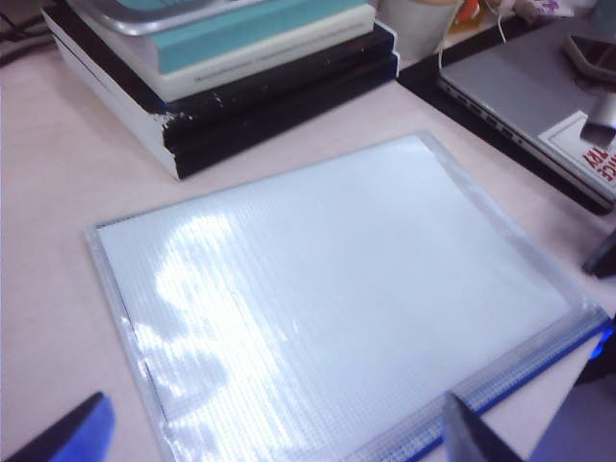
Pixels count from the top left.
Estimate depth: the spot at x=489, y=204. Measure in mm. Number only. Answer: 406
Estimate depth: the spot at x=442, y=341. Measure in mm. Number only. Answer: 311
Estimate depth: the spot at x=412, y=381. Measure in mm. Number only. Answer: 290
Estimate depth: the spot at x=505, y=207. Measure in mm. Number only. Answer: 407
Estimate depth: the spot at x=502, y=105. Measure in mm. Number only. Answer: 466
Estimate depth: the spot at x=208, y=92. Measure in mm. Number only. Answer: 368
